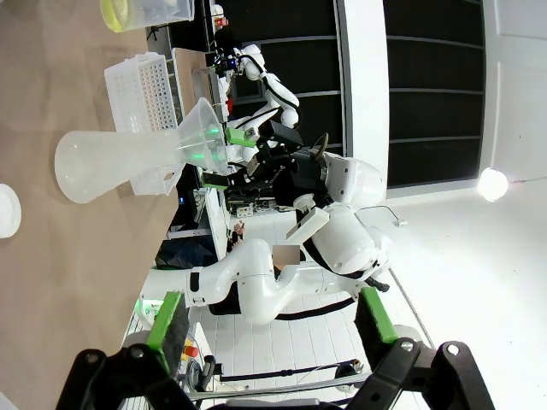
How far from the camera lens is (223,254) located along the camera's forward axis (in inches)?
88.00

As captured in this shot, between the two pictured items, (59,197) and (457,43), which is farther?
(457,43)

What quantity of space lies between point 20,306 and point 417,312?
10.390 ft

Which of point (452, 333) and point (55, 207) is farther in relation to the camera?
point (452, 333)

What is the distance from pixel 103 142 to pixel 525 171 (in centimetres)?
512.0

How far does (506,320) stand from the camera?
2302mm

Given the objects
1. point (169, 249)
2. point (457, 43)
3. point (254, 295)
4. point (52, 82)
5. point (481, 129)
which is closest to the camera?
point (52, 82)

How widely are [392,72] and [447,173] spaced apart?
2.08m

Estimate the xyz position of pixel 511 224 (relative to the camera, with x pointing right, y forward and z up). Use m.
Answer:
(3.498, 3.570, -0.204)

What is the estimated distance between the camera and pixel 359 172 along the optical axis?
1.466 ft

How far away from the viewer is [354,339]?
2630mm

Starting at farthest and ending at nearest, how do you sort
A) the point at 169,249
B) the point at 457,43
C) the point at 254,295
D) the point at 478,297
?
the point at 457,43
the point at 478,297
the point at 169,249
the point at 254,295

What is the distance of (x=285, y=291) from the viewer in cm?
81.1

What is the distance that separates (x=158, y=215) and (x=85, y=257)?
1.139 ft

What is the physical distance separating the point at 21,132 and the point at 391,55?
4395mm

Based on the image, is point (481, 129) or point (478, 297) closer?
point (478, 297)

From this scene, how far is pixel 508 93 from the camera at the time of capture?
3405mm

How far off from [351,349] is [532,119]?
12.754 ft

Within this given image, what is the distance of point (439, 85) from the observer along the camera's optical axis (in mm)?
3900

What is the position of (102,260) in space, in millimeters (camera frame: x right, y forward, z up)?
(-265, 432, -80)

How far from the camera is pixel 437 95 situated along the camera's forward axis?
3978mm

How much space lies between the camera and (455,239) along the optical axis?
11.799ft

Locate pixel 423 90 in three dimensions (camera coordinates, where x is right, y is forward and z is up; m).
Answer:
(2.212, 3.926, 1.758)
